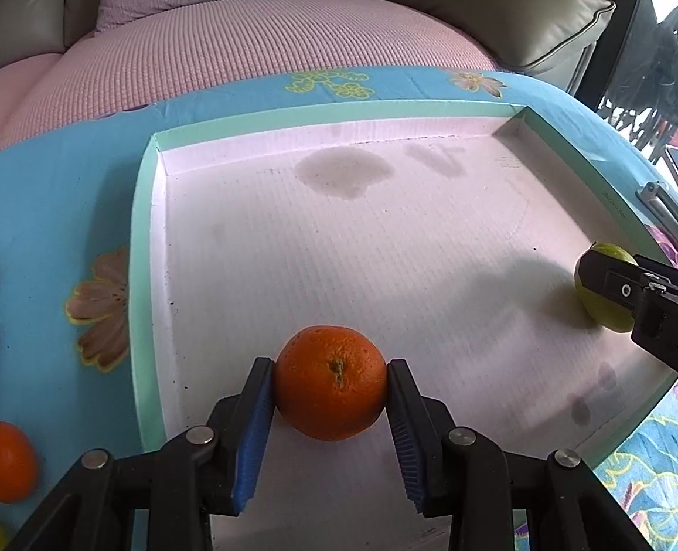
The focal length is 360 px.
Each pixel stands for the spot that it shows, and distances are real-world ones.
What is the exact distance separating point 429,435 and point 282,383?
0.049 m

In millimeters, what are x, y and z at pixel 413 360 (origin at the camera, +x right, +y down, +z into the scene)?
(31, 35, 145)

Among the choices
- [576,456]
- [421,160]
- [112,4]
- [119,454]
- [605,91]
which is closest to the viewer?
[576,456]

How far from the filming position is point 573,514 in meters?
0.049

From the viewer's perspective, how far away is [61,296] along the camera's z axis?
0.147 meters

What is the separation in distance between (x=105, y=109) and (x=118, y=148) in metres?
0.125

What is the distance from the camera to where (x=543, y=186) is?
0.758 feet

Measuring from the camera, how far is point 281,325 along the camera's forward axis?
148 mm

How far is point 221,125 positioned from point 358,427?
0.176 metres

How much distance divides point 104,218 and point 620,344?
1.018 feet

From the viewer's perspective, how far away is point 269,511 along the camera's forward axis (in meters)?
0.105

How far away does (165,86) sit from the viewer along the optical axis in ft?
0.982

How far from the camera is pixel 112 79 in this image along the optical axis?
0.973 ft

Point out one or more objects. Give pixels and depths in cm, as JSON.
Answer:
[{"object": "tray", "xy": [143, 271], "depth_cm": 13.0}, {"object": "blue floral cloth", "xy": [45, 224], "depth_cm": 17.2}, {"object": "orange", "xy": [330, 382], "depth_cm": 10.2}]

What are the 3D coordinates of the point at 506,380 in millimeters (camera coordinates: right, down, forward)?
(74, 46, 142)

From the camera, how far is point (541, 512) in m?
0.060

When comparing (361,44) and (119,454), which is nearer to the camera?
(119,454)
